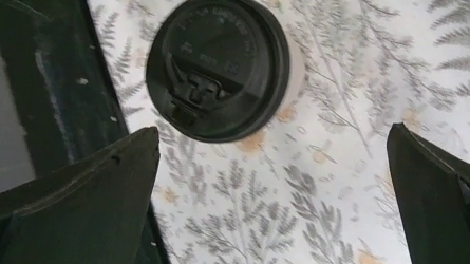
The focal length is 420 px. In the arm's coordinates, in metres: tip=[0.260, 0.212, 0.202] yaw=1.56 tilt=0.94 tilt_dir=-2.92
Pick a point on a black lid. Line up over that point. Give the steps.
Black lid: pixel (219, 63)
Going straight down, the gripper lands at: (349, 115)
Error right in the picture ≈ -0.055 m
Error up in the picture ≈ 0.033 m
Picture right, in the arm's axes = (cos(yaw), sin(yaw)) = (cos(1.56), sin(1.56)) = (0.011, 1.000)
Picture up, in the arm's axes = (-sin(yaw), cos(yaw)) = (-1.000, 0.011)
Move = error right × picture right + error up × picture up = -0.055 × (0.011, 1.000) + 0.033 × (-1.000, 0.011) = (-0.034, -0.055) m
Target = tip + move = (0.260, 0.212) + (-0.034, -0.055) = (0.226, 0.157) m
Length of the move = √((-0.034)² + (-0.055)²) = 0.065 m
Lined up already (within 0.02 m)? 0.065 ≥ 0.02, so no
